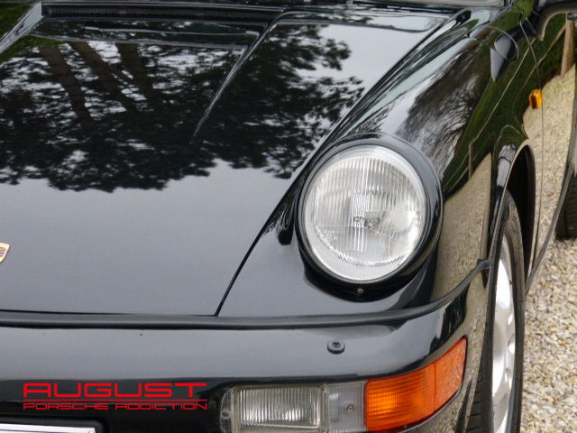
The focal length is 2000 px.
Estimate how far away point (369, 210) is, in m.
3.078
